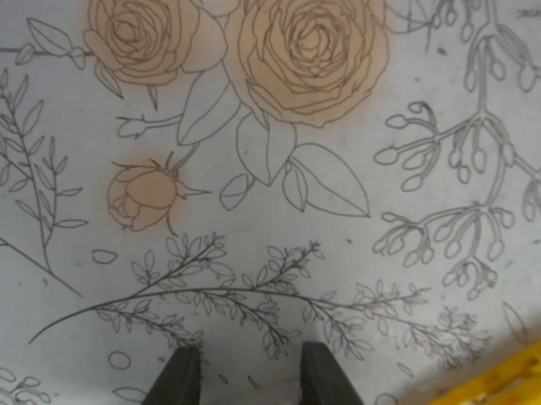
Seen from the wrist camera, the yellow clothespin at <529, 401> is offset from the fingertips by 0.072 m to the right.
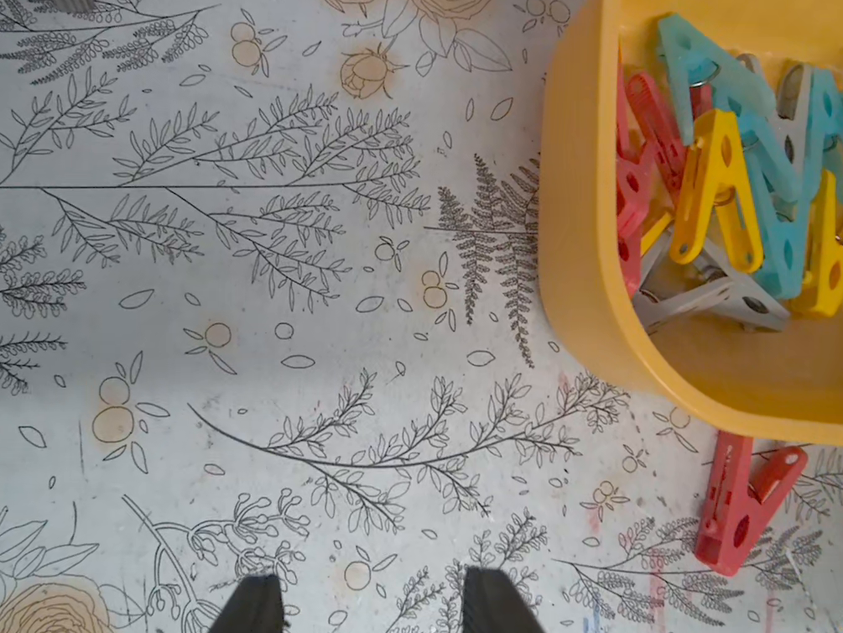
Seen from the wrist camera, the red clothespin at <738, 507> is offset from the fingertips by 0.135 m to the right.
